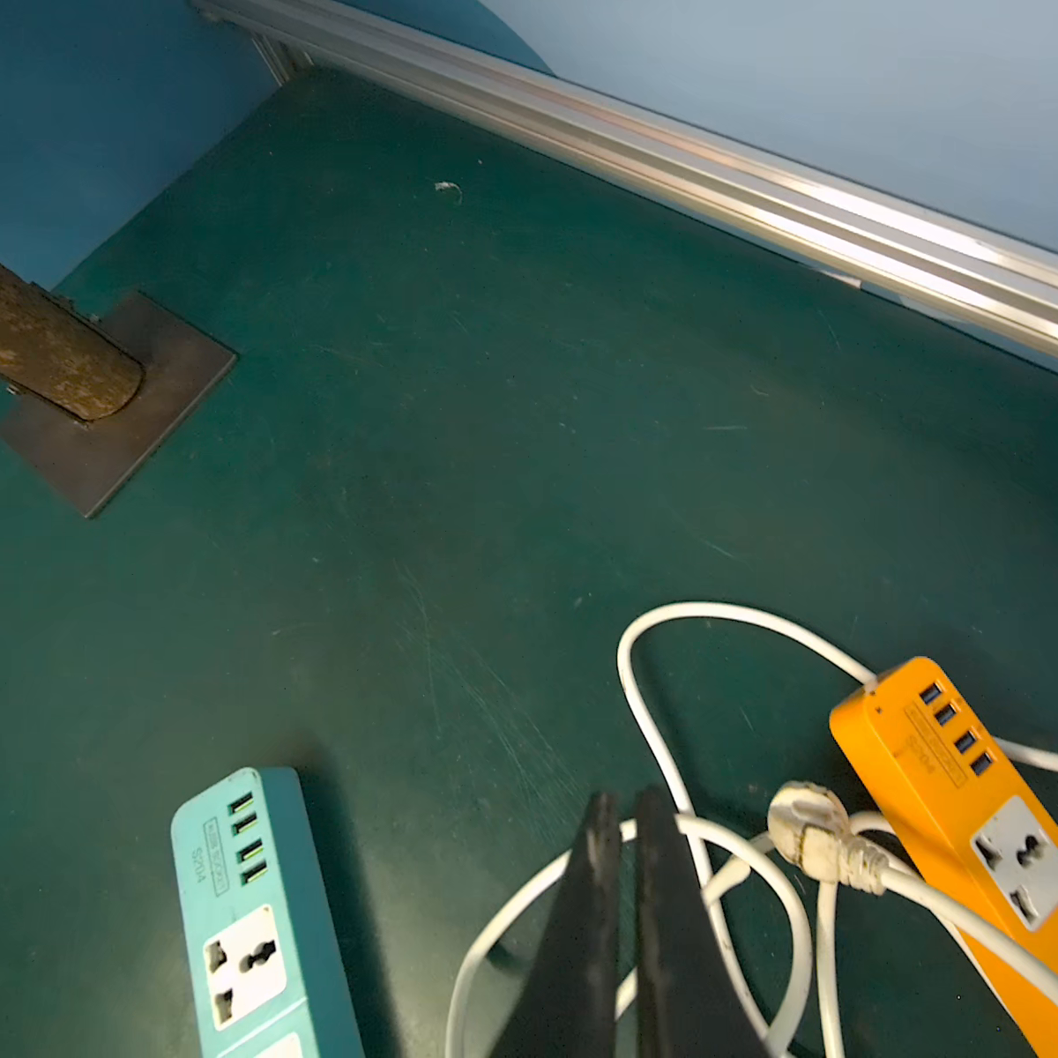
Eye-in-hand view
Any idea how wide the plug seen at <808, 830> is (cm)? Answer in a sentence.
To fit around the plug seen at <808, 830>, the fingers should spread 2.9 centimetres.

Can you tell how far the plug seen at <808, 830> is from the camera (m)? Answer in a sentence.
Looking through the camera, the plug seen at <808, 830> is about 0.252 metres away.

